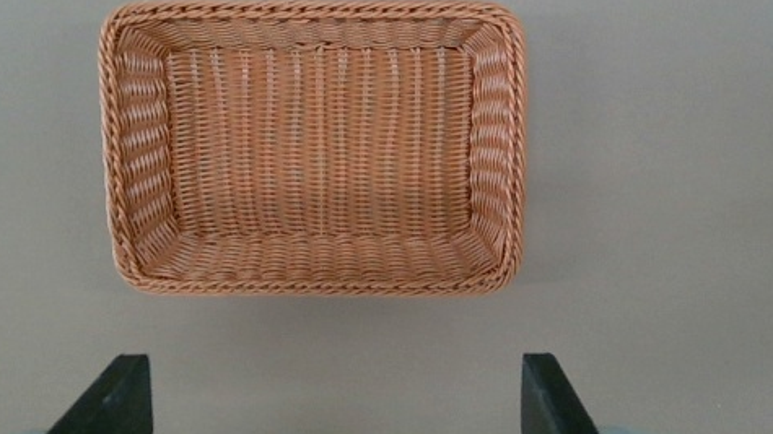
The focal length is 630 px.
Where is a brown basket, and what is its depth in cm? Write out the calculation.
Pixel: (316, 13)
Endpoints: (103, 147), (524, 147)
Size in the image = 524 − 103 = 421 px
Actual size ≈ 34.5 cm
Depth = focal length × actual size ÷ size in the image = 630 × 34.5 ÷ 421 = 51.6 cm
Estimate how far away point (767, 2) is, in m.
0.564
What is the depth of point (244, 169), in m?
0.578
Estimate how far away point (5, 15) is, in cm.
56.4
